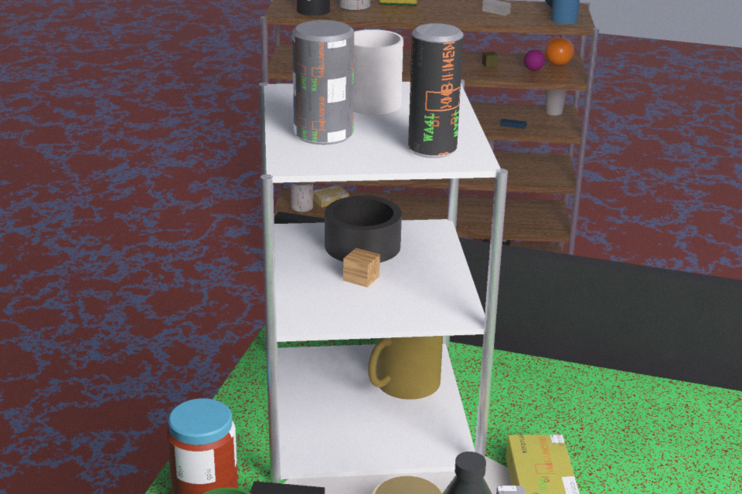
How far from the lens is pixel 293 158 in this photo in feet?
3.982

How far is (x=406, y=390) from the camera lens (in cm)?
148.8

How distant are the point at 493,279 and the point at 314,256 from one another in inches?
10.72

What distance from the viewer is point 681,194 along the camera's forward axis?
152.54 inches

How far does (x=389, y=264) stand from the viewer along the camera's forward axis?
1413 millimetres

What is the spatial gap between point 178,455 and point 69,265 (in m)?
2.222

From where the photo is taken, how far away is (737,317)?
152.9cm

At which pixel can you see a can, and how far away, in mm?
(323,82), 1209 mm

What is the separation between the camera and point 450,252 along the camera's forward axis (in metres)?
1.444

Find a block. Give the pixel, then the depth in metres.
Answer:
(361,267), 1.354 metres

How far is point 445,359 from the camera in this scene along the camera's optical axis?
1.578 metres

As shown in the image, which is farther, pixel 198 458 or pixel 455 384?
pixel 455 384

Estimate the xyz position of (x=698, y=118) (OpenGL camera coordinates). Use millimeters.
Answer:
(1285, 505, -4496)

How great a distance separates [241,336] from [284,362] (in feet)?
4.933

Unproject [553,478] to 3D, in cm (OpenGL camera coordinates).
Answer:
(20.9, -26.6, -131.3)

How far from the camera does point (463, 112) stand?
1340 millimetres

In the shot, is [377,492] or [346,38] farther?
[377,492]

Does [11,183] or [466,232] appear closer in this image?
[466,232]

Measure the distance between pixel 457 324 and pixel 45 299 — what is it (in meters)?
2.160
